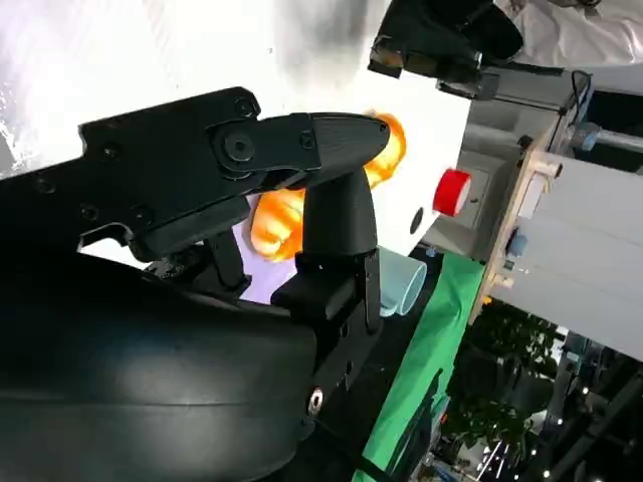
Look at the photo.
In the real scene, the spot at pixel 551,171 and the spot at pixel 570,368 are separated by 2.6 meters, point to point.
Behind the spot at pixel 523,385, at a greater camera distance, sits the spot at pixel 570,368, by 1.7 meters.
Between the spot at pixel 551,171 and the spot at pixel 533,262, the one more in the foreground is the spot at pixel 551,171.
Measured from the camera, the spot at pixel 537,98 is 2.4 meters away.
Along the camera's viewing axis, the spot at pixel 545,92 is 2.4 meters out.
Seen from the camera, the spot at pixel 442,393 lies at a depth of 1.5 meters.
Straight-line distance, the spot at pixel 533,262 to the spot at pixel 545,92: 1.0 meters.
